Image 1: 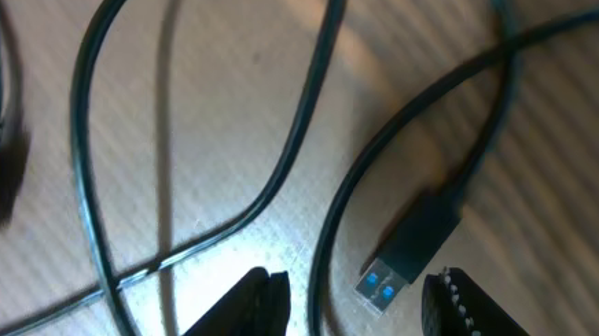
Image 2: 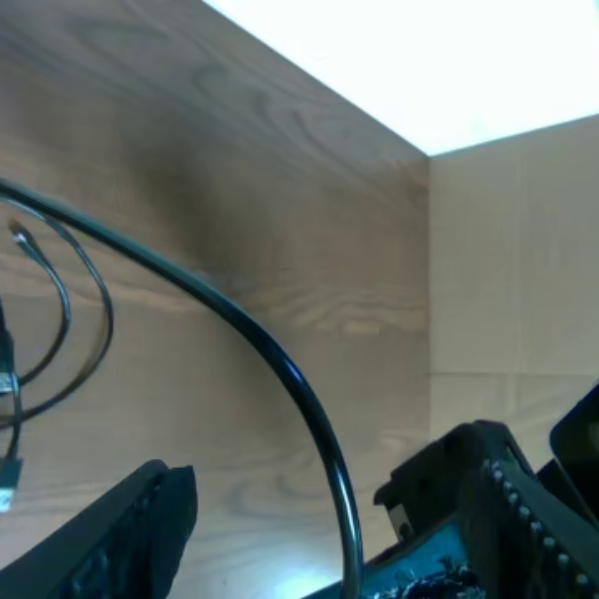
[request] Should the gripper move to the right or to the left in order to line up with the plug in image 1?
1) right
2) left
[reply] 1)
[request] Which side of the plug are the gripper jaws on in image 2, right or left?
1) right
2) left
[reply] 1)
